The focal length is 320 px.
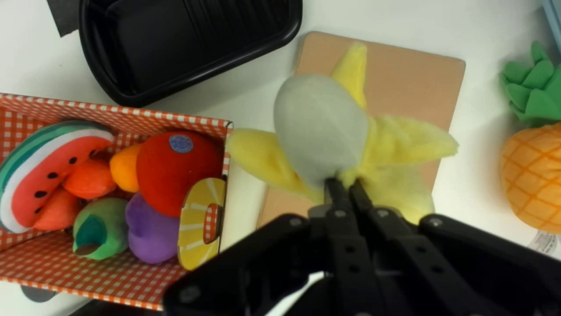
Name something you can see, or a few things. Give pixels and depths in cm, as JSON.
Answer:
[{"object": "banana plush toy", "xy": [321, 125], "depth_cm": 14.5}, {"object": "wooden board", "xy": [412, 75], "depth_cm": 34.5}, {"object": "pineapple plush", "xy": [532, 176], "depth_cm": 27.8}]

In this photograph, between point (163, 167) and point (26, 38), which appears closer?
point (163, 167)

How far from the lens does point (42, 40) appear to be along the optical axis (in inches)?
16.01

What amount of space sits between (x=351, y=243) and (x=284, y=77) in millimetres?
297

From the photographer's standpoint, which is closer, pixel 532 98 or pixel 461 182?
pixel 532 98

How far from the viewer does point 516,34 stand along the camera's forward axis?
0.340 metres

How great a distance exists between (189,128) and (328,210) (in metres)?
0.213

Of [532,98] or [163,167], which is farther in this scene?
[532,98]

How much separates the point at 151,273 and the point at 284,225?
0.902ft

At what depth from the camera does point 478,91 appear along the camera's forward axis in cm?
34.7

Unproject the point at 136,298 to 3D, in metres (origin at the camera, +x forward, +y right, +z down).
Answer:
(0.298, -0.135, 0.130)

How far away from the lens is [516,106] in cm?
32.4

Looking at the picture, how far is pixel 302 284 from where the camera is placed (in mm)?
124

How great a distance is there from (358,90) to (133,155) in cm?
26.8

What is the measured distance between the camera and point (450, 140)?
0.508ft

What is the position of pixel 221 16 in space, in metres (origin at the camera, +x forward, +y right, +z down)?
(0.374, -0.070, -0.164)

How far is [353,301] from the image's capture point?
0.075 m

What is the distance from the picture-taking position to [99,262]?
0.345 m
